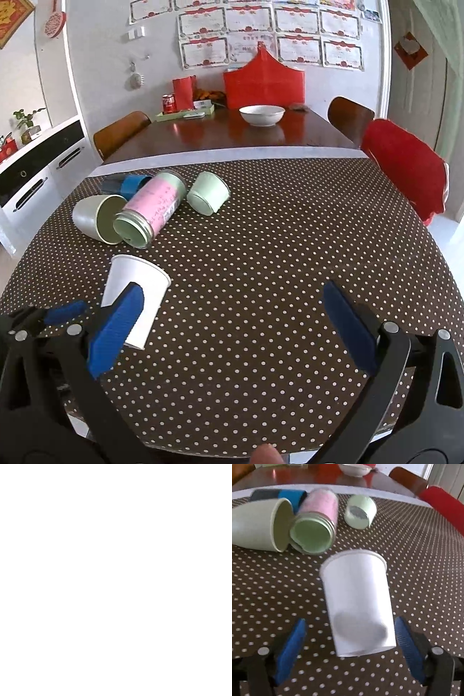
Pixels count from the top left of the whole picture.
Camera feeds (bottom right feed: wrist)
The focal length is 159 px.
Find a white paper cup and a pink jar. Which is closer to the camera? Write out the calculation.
White paper cup: at (358, 601), depth ≈ 13.0 cm
Pink jar: at (317, 519), depth ≈ 19.4 cm
Depths: 13.0 < 19.4
Closer to the camera: white paper cup
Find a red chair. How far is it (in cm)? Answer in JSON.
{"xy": [456, 515], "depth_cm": 58.4}
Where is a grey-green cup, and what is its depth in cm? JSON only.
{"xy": [255, 527], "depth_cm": 17.8}
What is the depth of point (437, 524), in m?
0.447
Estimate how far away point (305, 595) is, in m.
0.190
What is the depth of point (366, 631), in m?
0.120
